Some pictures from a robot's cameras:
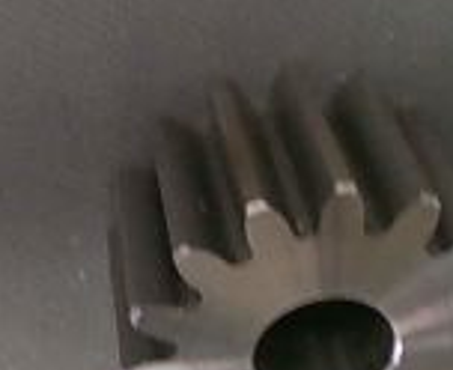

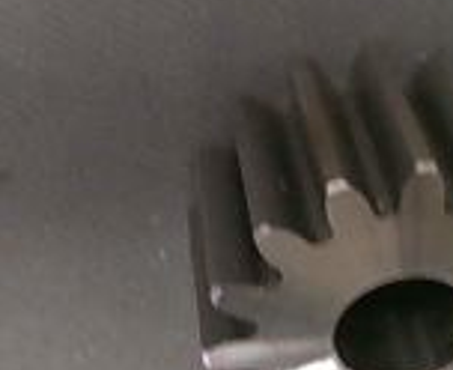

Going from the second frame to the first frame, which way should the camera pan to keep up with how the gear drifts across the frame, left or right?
Left
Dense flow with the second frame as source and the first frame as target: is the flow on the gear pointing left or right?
Left
